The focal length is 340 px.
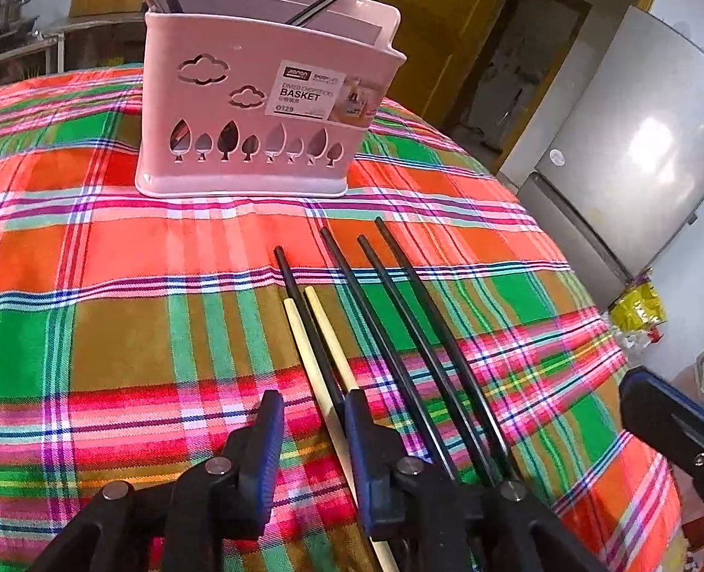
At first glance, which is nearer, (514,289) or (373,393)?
(373,393)

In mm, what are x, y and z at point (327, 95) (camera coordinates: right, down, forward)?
(-11, -109, 175)

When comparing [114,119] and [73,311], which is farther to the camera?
[114,119]

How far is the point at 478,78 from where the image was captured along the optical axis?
283.9 cm

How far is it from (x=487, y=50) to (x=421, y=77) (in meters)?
1.839

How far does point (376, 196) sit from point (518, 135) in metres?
3.011

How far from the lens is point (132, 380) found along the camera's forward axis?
0.346 ft

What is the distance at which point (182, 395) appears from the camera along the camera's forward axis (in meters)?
0.111

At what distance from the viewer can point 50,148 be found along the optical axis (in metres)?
0.160

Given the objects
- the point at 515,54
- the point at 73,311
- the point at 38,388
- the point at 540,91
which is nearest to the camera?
the point at 38,388

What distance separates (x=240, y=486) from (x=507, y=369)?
0.165 meters

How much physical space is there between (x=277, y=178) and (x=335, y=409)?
0.149 metres

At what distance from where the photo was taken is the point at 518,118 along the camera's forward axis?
3315mm

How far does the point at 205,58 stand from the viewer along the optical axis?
0.128m

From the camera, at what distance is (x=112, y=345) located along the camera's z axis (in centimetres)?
11.0

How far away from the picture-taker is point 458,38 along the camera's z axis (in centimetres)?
145.0

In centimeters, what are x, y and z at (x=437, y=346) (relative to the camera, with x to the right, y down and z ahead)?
(4.5, 3.1, 17.5)
